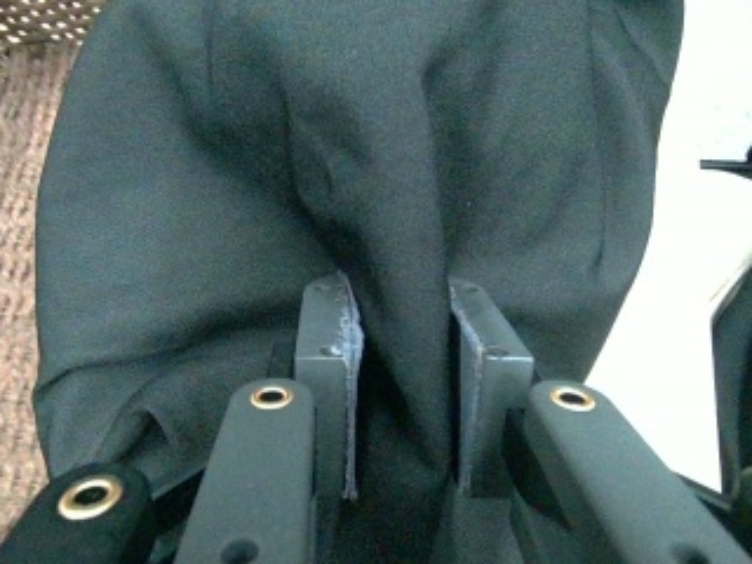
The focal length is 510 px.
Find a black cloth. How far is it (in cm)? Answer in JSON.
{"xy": [403, 144], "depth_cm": 8.5}
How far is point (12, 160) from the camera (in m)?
0.368
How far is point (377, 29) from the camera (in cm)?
8.8
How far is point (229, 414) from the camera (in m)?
0.068
